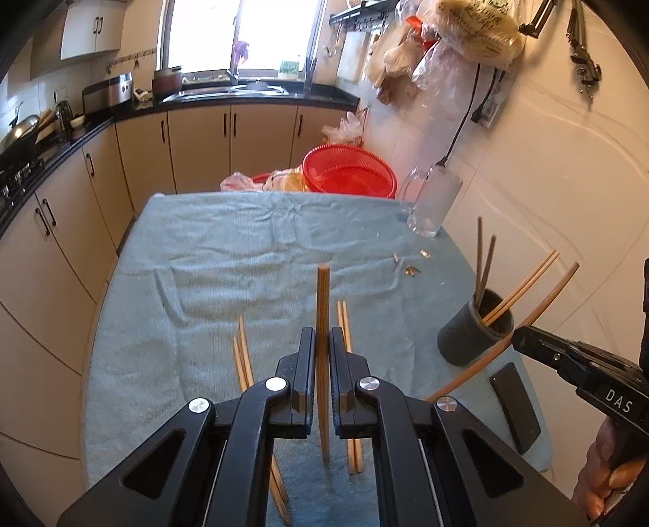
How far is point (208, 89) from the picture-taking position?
1.172 metres

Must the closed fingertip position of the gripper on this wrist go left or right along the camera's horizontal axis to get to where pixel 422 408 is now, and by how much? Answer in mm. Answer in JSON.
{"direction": "right", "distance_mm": 33}

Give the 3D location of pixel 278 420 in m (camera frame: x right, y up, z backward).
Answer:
(-0.013, -0.046, -0.066)

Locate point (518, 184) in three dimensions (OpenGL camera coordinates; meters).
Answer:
(0.470, 0.206, -0.430)

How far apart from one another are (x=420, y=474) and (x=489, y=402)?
0.372 meters

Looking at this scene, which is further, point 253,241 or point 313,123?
point 313,123

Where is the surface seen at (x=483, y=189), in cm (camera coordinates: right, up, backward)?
(43.5, 22.0, -54.5)

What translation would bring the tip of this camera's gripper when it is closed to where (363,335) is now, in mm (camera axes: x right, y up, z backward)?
(57, -55, -205)

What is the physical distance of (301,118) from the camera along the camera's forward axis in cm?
120.0

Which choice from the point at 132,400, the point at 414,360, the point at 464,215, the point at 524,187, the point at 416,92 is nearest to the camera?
the point at 132,400

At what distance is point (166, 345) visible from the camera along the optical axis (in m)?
0.262

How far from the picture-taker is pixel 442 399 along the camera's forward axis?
65 mm

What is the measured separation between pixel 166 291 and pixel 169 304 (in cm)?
2.4

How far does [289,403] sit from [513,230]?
0.633m

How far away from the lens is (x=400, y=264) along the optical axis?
45.0 centimetres

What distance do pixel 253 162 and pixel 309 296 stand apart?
125.8cm

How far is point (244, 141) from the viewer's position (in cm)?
122.8

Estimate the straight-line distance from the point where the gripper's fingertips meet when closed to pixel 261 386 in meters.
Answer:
0.058

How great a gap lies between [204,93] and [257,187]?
3.024 feet

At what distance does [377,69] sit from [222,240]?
3.169 ft

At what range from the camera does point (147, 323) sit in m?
0.273

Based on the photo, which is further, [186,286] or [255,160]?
[255,160]

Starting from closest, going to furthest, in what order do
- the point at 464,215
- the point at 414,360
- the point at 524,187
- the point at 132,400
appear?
the point at 132,400, the point at 414,360, the point at 524,187, the point at 464,215

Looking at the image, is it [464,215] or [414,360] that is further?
[464,215]

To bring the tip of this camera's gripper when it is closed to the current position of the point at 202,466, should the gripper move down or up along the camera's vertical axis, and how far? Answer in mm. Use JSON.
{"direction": "down", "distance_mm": 19}

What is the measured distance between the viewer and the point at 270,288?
35.8cm

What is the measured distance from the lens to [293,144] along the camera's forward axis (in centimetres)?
131.7
